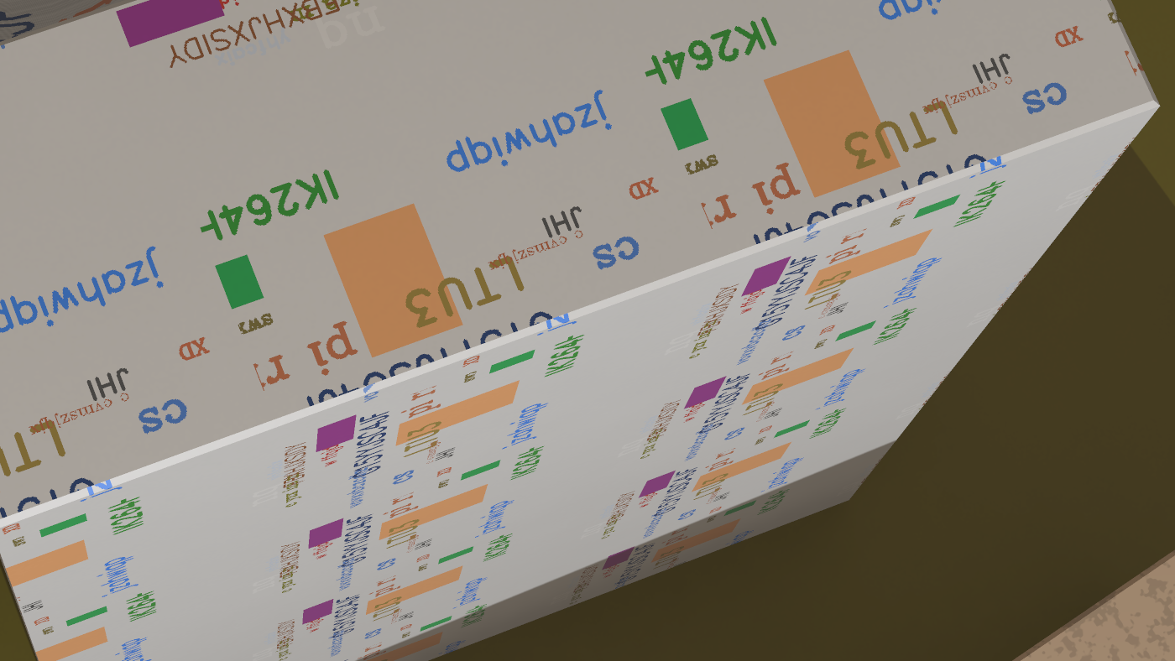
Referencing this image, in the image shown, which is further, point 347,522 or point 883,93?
point 347,522

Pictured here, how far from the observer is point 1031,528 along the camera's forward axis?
0.632 m

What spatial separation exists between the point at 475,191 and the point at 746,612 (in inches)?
9.30

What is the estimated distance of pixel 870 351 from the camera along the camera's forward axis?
49.4 centimetres

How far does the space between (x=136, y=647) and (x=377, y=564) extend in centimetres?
3.9

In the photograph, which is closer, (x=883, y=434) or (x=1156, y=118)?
(x=883, y=434)

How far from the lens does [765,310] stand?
437mm

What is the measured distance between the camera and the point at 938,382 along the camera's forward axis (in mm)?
543

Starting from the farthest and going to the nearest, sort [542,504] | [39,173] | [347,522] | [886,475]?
1. [886,475]
2. [542,504]
3. [347,522]
4. [39,173]

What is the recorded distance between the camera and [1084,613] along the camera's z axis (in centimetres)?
54.2

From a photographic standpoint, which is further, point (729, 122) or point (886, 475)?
point (886, 475)

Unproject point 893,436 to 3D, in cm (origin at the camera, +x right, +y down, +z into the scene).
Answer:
(5.4, 1.9, 57.8)

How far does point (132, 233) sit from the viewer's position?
0.395 metres

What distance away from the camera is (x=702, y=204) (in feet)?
1.322

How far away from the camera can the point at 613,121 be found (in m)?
0.405

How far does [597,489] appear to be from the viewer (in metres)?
0.513

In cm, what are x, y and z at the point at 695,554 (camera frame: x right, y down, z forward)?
(2.0, 4.2, 61.8)

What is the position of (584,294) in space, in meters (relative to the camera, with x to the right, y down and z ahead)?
(0.000, -0.004, 0.398)

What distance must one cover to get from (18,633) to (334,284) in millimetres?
233

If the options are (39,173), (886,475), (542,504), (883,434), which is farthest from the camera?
(886,475)

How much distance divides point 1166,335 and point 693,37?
0.852 ft

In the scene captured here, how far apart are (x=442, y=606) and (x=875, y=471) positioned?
4.31 inches

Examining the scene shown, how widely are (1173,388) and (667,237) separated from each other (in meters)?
0.264
